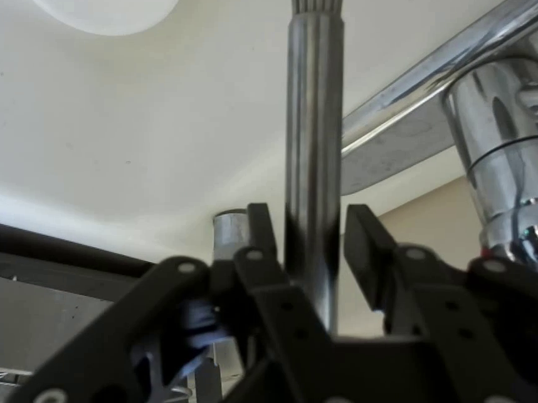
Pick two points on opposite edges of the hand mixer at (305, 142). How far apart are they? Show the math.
Physical span ≈ 1.9 cm
Endpoints: (286, 142), (341, 142)
Span in pixels = 341 - 286 = 55 px
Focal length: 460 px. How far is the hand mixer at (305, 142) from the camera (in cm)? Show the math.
Distance from the camera = focal length × physical span / span in pixels = 460 × 1.9 / 55 = 15.9 cm
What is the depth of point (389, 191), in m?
0.323
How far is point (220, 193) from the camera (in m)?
0.360
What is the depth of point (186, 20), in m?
0.419
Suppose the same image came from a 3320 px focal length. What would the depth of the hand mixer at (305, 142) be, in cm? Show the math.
Distance from the camera = focal length × physical span / span in pixels = 3320 × 1.9 / 55 = 114.7 cm
